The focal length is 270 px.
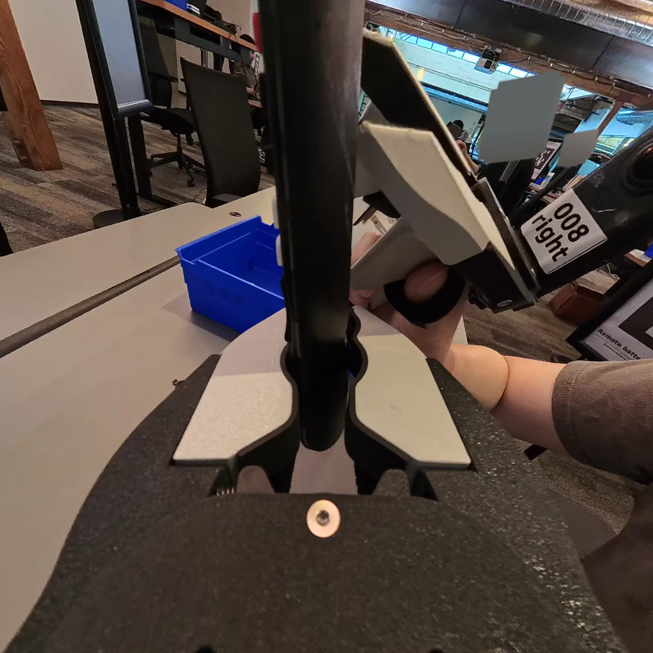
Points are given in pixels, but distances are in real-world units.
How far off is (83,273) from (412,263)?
1.705 ft

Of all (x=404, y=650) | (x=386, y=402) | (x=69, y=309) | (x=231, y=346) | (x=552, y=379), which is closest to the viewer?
(x=404, y=650)

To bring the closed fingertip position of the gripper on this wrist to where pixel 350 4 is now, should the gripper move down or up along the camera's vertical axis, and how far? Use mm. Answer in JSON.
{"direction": "up", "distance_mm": 48}

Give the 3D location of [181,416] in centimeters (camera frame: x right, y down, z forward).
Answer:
(-3.8, 2.4, 7.2)

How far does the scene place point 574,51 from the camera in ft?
13.16

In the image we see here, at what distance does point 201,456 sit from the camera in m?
0.06

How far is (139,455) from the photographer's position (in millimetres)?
62

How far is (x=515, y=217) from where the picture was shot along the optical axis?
140.5 cm

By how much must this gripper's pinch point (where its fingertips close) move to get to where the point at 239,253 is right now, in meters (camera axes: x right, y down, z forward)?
(-0.158, -0.126, 0.355)

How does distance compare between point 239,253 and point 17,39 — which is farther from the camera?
point 17,39

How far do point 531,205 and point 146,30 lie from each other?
3.25m

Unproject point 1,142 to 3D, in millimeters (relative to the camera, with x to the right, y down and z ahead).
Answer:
(-2797, -1587, 2361)

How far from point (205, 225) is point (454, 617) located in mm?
746

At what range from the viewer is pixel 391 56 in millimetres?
100

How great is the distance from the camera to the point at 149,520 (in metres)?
0.05

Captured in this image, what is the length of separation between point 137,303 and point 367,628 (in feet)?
1.56

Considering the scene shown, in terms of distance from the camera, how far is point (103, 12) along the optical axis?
0.56m

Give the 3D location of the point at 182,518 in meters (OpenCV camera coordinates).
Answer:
(-0.026, 0.034, 0.049)

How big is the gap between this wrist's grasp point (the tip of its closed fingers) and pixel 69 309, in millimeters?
410

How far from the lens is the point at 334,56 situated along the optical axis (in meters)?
0.05

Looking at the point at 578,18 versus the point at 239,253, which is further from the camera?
the point at 578,18

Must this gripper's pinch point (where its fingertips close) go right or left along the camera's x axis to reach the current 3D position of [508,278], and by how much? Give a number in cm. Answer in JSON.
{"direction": "right", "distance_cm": 7.2}

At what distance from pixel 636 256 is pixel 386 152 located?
3136 mm

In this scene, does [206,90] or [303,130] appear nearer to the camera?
[303,130]

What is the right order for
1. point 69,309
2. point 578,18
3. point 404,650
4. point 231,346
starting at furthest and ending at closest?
1. point 578,18
2. point 69,309
3. point 231,346
4. point 404,650

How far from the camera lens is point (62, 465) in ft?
0.79

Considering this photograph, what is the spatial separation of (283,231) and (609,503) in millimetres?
1917
